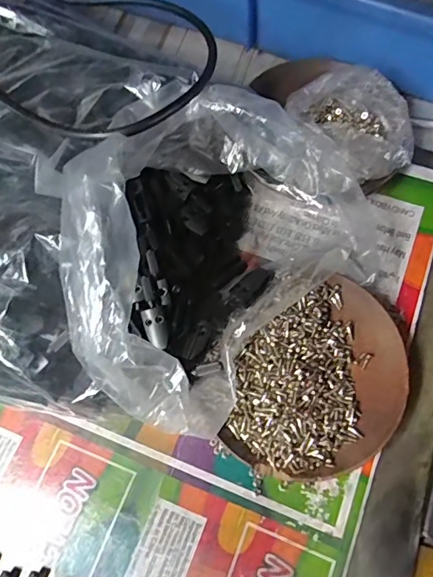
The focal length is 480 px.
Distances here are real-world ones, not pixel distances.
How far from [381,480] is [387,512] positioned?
1.6 centimetres

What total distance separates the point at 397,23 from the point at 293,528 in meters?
0.298

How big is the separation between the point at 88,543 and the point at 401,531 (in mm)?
163

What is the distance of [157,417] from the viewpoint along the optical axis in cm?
22.9

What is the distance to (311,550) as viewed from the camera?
244 mm

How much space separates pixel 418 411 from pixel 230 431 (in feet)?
0.351

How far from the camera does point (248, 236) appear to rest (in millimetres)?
313

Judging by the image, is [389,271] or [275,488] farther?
[389,271]

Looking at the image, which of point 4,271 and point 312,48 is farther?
point 312,48

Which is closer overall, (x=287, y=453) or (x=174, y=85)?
(x=287, y=453)

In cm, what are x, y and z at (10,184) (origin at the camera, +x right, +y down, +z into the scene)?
(-11.6, -5.9, 27.4)

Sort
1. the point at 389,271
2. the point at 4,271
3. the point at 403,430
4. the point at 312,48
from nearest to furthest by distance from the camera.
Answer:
the point at 4,271, the point at 403,430, the point at 389,271, the point at 312,48

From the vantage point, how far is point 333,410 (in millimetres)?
256

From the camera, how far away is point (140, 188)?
0.301 meters

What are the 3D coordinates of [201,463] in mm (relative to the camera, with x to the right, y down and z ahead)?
(-8, 97, 265)

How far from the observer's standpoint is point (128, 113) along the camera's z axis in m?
0.264

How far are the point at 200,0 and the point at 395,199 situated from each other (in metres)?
0.200

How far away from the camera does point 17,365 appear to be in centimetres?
23.3

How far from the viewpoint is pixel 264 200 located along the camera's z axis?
1.045 ft

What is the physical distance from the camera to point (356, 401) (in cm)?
26.0

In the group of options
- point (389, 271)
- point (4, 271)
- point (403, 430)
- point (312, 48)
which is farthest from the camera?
point (312, 48)

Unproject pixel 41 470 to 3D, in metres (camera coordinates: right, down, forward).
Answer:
(-0.097, 0.101, 0.271)

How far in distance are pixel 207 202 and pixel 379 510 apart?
7.94 inches
